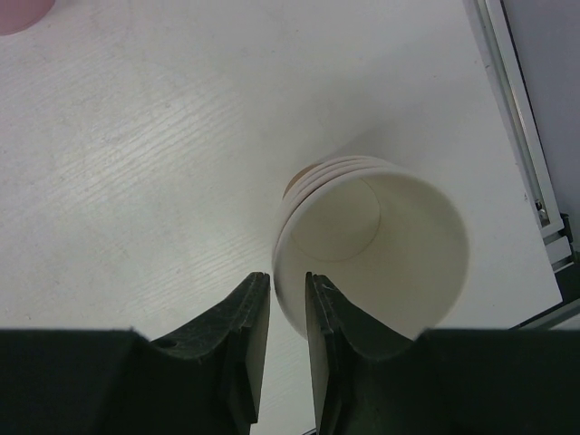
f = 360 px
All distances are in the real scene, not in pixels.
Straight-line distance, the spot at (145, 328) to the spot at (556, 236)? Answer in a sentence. Going straight from the spot at (145, 328) to the spot at (556, 236) covers 375 mm.
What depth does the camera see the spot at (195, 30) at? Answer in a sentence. The distance between the lens and the spot at (195, 30) is 237 mm.
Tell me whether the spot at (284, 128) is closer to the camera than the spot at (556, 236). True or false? True.
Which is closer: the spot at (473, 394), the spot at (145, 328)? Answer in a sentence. Looking at the spot at (473, 394) and the spot at (145, 328), the camera sits closer to the spot at (473, 394).
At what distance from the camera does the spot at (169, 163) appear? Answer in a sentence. Measured from the camera, the spot at (169, 163) is 257 mm away.
